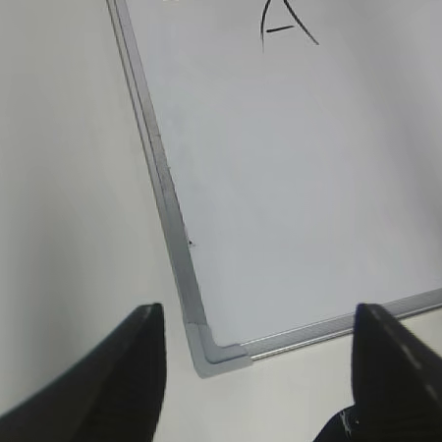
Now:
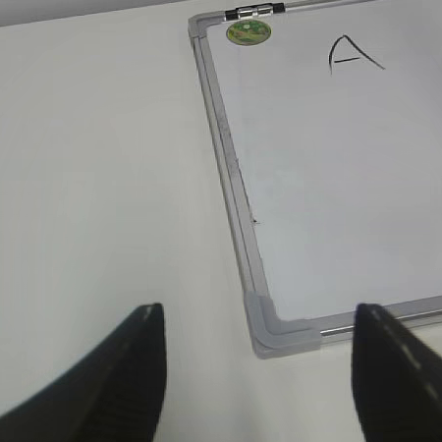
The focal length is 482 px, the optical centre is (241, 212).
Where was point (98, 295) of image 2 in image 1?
[46, 330]
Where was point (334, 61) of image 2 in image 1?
[266, 30]
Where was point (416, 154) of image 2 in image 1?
[342, 160]
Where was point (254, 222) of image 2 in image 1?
[190, 244]
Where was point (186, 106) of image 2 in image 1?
[106, 91]
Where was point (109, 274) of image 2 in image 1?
[53, 307]
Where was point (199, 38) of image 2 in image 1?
out of view
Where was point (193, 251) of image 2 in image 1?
[133, 278]
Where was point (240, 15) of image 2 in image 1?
out of view
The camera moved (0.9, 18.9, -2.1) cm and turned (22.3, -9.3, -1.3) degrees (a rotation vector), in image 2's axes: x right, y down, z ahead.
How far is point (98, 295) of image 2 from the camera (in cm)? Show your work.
Match in image 1: (46, 330)
Lens distortion: small
Corrected for the turn = (46, 330) rotated by (-22.3, 9.3, 1.3) degrees = (100, 544)
Disparity in y = 544 − 295 = 249 px
Pixels from centre = 544 − 212 = 332 px
Depth = (focal length × move down − pixels from centre × move ahead) / disparity = (482 × 18.9 − 332 × (-2.1)) / 249 = (9109.8 − (-697.2)) / 249 = 9807 / 249 = 39.4 cm
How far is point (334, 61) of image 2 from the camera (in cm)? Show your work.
Match in image 1: (266, 30)
Lens distortion: small
Corrected for the turn = (266, 30) rotated by (-22.3, 9.3, 1.3) degrees = (344, 226)
Disparity in y = 226 − 61 = 165 px
Pixels from centre = 226 − 212 = 14 px
Depth = (focal length × move down − pixels from centre × move ahead) / disparity = (482 × 18.9 − 14 × (-2.1)) / 165 = (9109.8 − (-29.4)) / 165 = 9139.2 / 165 = 55.4 cm
